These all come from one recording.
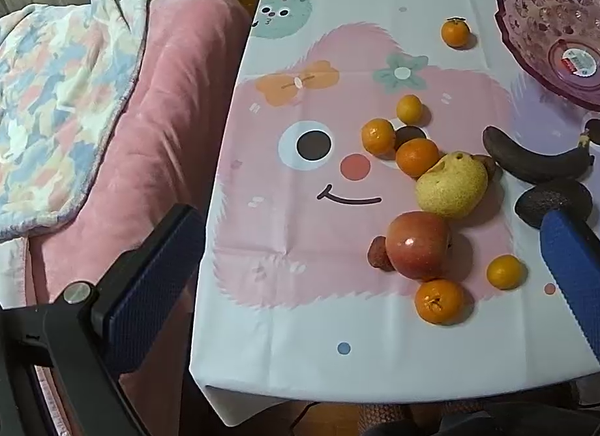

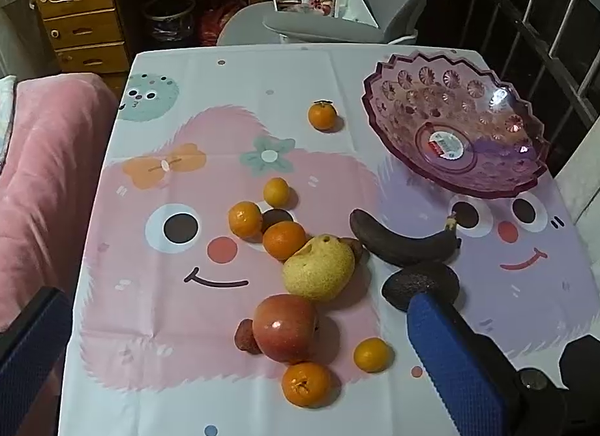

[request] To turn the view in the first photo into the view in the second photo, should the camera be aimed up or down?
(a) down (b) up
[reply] (b) up
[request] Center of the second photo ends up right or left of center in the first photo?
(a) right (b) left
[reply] (a) right
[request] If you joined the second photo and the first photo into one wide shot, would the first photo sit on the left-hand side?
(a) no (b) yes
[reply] (b) yes
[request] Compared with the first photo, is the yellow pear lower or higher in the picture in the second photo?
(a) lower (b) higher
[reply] (a) lower
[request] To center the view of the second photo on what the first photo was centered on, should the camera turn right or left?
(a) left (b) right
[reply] (a) left
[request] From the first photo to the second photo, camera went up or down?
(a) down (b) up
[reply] (b) up
